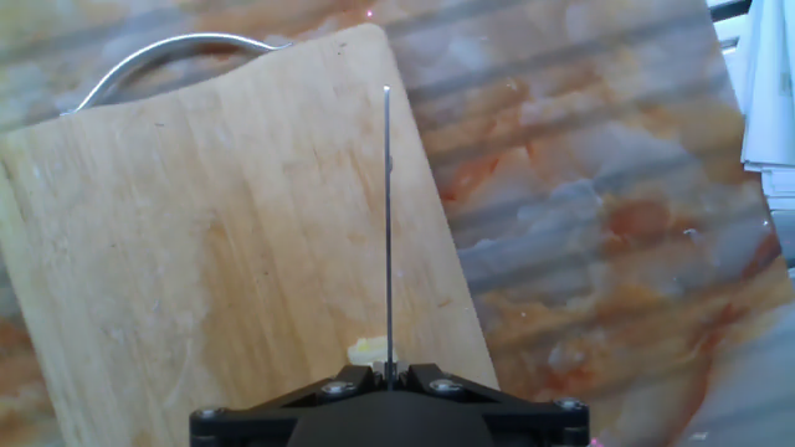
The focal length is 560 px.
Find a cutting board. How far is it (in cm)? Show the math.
Location: (191, 206)
Opposite edges: (30, 327), (438, 202)
Apparent size = √((438 − 30)² + (327 − 202)²) = 427 px
Physical size ≈ 23.1 cm
Distance from the camera = focal length × physical size ÷ apparent size = 560 × 23.1 ÷ 427 = 30.3 cm
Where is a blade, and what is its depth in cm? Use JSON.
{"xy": [388, 157], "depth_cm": 31.1}
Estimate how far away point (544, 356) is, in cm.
33.6
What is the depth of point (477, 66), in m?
0.330
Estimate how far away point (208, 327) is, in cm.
30.9
